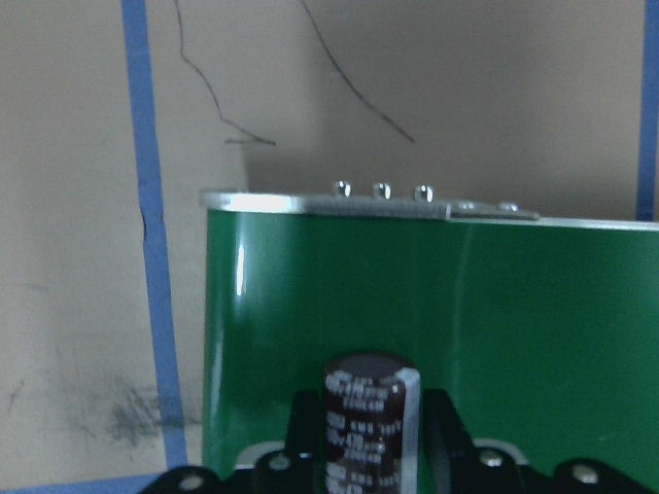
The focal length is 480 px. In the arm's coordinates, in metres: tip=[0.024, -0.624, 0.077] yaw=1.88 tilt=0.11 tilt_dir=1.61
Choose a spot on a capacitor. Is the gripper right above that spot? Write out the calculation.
Capacitor: at (372, 388)
Going straight down, the gripper lands at: (369, 419)
Error right in the picture ≈ -0.004 m
Error up in the picture ≈ 0.022 m
Picture right, in the arm's axes = (cos(yaw), sin(yaw)) = (cos(1.88), sin(1.88)) = (-0.304, 0.953)
Picture up, in the arm's axes = (-sin(yaw), cos(yaw)) = (-0.953, -0.304)
Move = error right × picture right + error up × picture up = -0.004 × (-0.304, 0.953) + 0.022 × (-0.953, -0.304) = (-0.020, -0.010) m
Target = tip + move = (0.024, -0.624) + (-0.020, -0.010) = (0.004, -0.634) m
Length of the move = √((-0.020)² + (-0.010)²) = 0.022 m
Lined up (within 0.02 m)? 0.022 ≥ 0.02, so no
